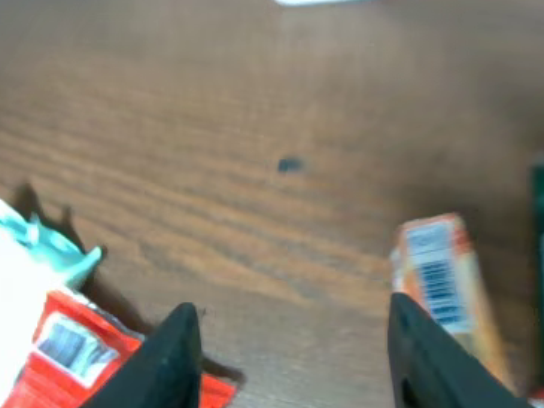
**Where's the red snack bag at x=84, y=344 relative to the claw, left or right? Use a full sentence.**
In the photo, the red snack bag at x=84, y=344 is found to the left of the gripper.

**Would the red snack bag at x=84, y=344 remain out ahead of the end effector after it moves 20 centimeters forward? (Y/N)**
N

